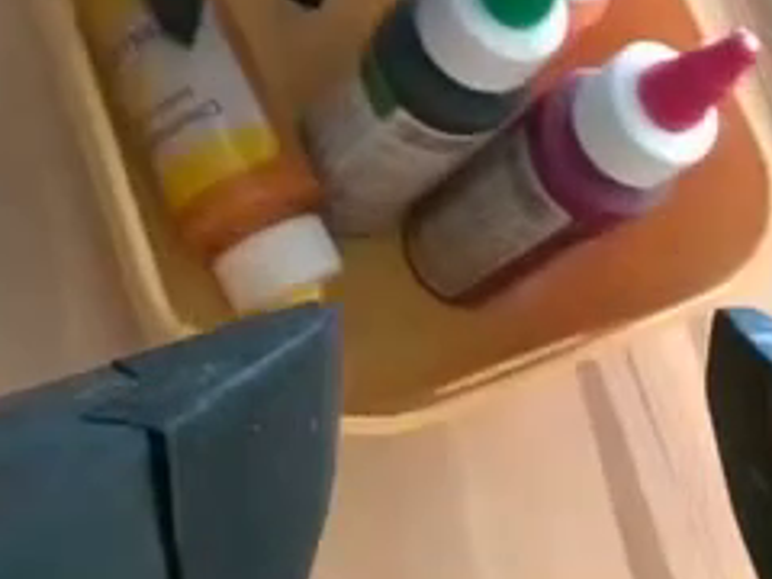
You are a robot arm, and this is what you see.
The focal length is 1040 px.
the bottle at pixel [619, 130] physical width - 31 mm
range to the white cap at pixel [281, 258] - 241 mm
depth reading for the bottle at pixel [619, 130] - 209 mm
